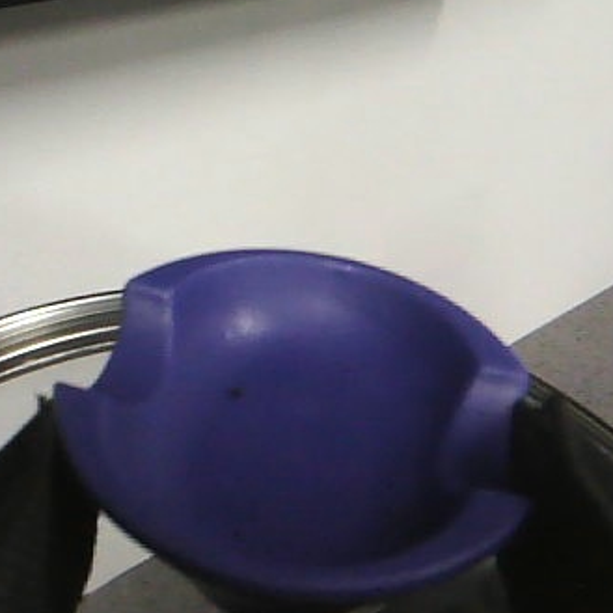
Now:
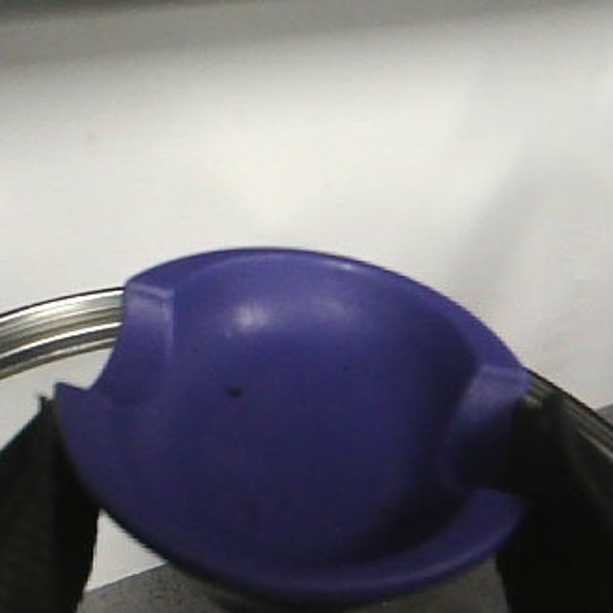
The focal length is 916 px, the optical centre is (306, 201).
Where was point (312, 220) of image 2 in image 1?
[2, 301]
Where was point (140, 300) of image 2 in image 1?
moved
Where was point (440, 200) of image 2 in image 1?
[152, 253]
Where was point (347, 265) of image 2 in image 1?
moved
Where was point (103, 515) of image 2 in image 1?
on the gripper
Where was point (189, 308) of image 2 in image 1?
moved
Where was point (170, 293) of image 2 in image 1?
moved
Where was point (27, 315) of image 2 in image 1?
moved
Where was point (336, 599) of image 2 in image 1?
on the gripper
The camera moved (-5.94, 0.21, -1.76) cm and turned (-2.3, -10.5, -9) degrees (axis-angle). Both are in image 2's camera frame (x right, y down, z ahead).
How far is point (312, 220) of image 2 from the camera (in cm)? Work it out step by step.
Match in image 1: (2, 301)
Lens distortion: small
Without the rotation = (2, 301) rotated by (2.3, 10.5, 9) degrees = (171, 227)
Shift in x = 171 − 312 = -141 px
Pixels from centre = 171 − 306 = -135 px
Depth = (focal length × move right − pixels from centre × move ahead) / shift = (916 × (-5.94) − (-135) × (-1.76)) / (-141) = (-5441.04 − 237.6) / (-141) = -5678.64 / (-141) = 40.3 cm
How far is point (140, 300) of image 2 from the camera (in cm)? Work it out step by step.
Match in image 1: it moved, so can't triangulate
Depth by eye ≈ 12.0 cm
